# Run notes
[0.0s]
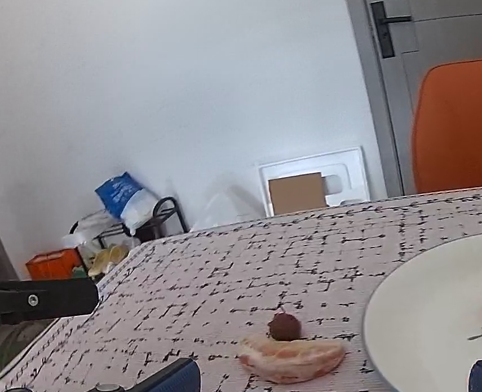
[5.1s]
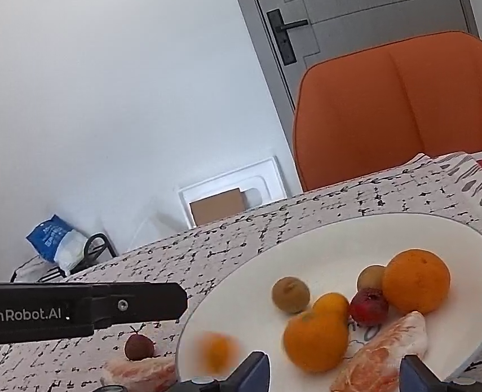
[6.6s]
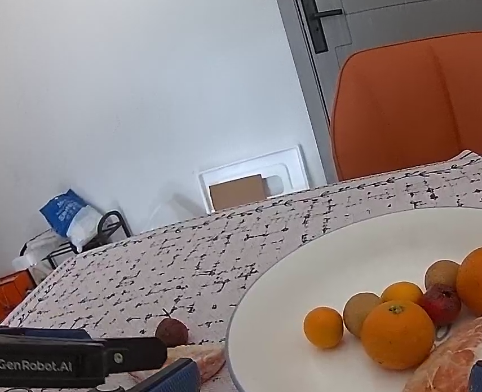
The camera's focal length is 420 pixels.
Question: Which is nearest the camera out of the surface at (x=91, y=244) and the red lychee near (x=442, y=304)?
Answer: the red lychee near (x=442, y=304)

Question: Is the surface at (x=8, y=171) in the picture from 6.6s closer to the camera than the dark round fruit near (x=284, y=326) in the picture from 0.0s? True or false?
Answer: false

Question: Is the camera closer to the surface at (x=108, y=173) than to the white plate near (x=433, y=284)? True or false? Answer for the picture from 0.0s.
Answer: false

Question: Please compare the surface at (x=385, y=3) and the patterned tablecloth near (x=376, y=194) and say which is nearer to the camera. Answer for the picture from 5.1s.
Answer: the patterned tablecloth near (x=376, y=194)

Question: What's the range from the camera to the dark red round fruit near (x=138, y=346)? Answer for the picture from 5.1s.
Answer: approximately 1.1ft

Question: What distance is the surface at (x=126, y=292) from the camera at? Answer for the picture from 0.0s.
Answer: approximately 1.7ft

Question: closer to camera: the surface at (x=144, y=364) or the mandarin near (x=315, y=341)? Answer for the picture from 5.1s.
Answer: the mandarin near (x=315, y=341)

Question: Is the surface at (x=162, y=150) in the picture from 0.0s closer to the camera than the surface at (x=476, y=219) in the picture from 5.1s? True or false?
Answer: false

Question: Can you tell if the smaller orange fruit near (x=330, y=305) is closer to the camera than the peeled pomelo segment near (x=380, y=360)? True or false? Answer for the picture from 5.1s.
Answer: false

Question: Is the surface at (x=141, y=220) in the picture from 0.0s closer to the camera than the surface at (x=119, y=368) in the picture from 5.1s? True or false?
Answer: false

